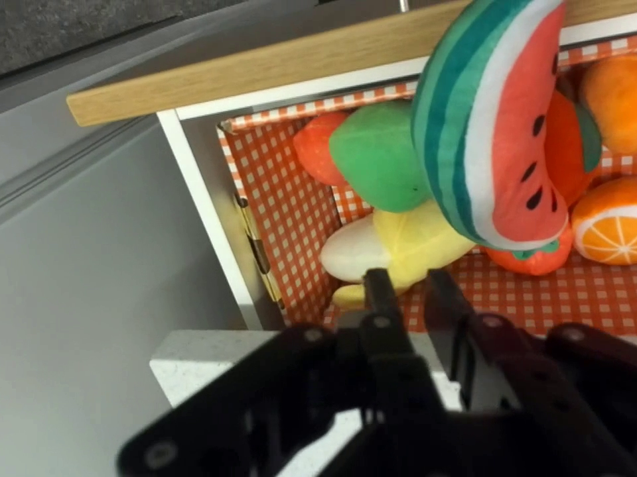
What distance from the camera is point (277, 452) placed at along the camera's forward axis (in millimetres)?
107

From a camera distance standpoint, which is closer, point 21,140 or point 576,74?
point 576,74

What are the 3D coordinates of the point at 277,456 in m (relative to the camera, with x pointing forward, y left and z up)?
(0.107, 0.009, -0.048)

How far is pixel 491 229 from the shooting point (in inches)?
8.00

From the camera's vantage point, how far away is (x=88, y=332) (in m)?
0.362

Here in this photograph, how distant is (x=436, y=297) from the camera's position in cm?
16.0

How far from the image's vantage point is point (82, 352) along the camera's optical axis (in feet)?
1.168

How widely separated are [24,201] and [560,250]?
348mm

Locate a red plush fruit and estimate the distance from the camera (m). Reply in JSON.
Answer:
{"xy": [323, 149], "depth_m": 0.304}

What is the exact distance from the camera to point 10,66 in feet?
4.436

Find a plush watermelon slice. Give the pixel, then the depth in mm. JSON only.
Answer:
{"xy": [495, 133], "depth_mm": 169}

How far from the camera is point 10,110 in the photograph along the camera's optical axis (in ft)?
1.037

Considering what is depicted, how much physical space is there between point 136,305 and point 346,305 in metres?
0.185

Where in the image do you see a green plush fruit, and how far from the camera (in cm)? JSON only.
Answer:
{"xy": [379, 156], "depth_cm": 26.1}

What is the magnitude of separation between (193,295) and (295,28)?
30.4 cm

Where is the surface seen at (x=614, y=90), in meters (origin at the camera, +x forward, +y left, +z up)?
(0.247, -0.149, 0.075)

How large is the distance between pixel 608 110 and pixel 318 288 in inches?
8.46

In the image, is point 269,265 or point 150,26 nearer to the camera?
point 269,265

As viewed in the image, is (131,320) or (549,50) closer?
(549,50)

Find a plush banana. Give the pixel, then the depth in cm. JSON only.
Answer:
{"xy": [419, 241], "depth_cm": 31.9}

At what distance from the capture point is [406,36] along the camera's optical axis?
0.198 metres
